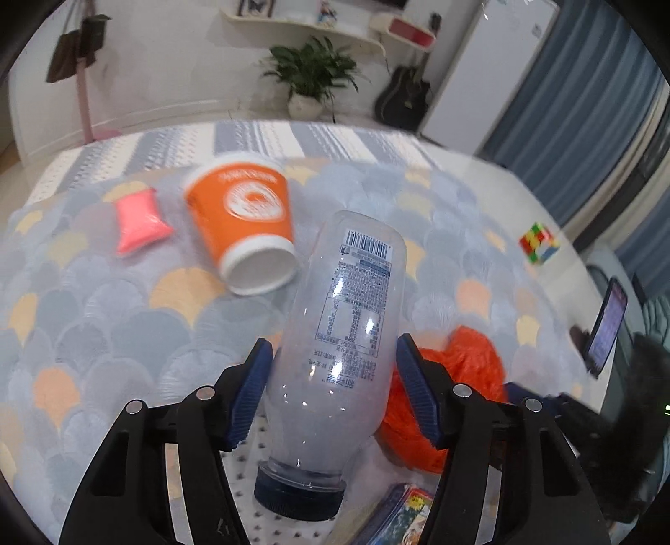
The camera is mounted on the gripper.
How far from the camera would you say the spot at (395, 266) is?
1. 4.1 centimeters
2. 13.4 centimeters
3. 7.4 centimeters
2
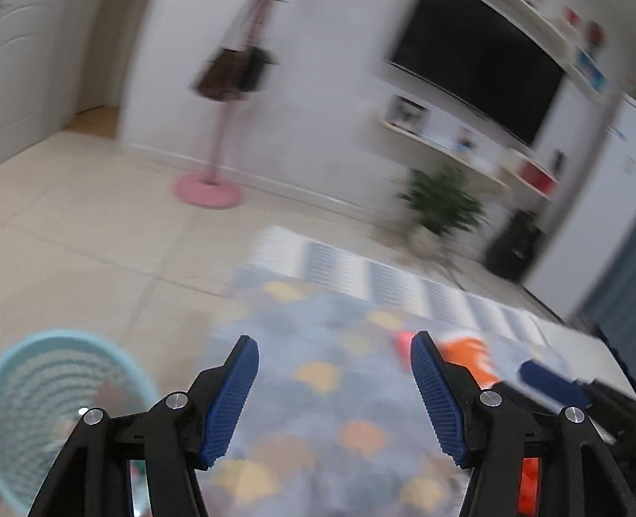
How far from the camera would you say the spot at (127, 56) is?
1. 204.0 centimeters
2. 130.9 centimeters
1
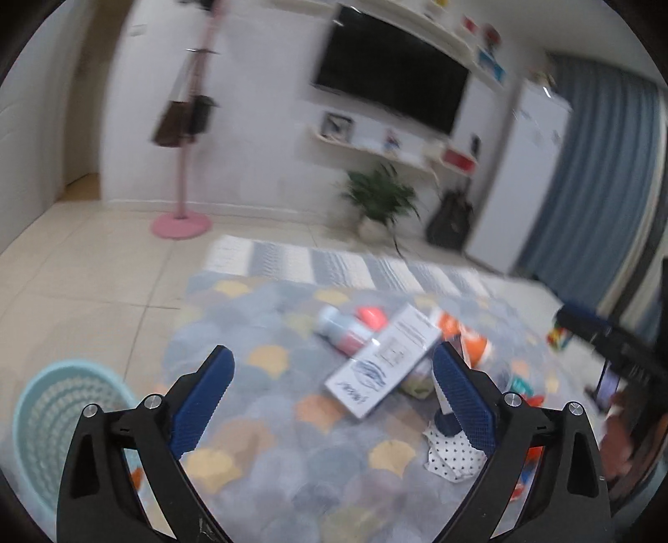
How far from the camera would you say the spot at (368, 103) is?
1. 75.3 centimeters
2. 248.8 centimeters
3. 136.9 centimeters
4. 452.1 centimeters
3
